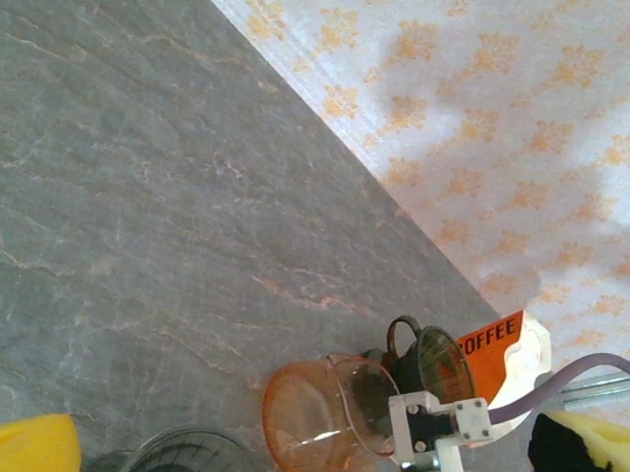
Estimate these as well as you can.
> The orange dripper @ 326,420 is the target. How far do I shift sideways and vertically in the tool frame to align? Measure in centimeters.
right: 2.2 centimeters / down: 23.9 centimeters
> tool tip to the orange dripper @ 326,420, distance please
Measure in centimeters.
34.6 centimeters
